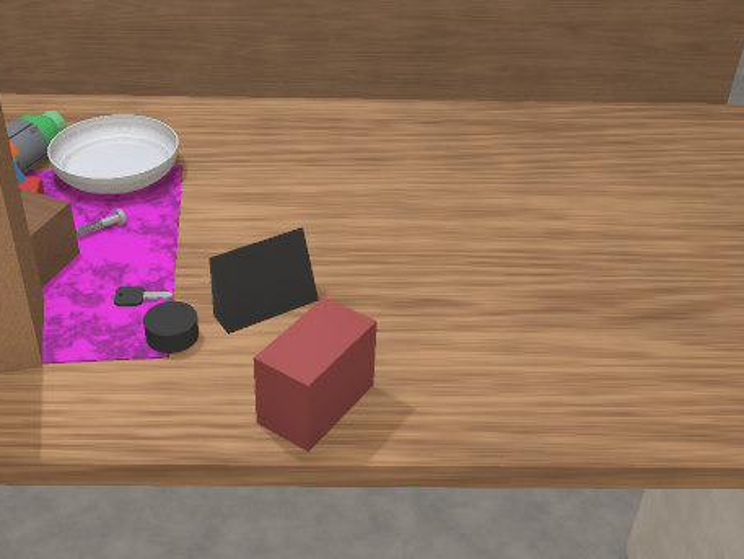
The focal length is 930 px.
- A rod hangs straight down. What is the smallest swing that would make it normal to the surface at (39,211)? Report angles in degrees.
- Approximately 0°.
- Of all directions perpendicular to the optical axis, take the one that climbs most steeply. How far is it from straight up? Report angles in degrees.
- Approximately 38°.
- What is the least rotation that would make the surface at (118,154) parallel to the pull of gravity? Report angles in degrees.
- Approximately 90°.
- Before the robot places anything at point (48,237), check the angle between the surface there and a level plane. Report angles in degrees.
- Approximately 90°.
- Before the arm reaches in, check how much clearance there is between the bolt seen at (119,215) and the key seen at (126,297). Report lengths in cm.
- Approximately 9 cm.
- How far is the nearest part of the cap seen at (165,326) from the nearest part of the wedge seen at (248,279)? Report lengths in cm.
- Approximately 2 cm.
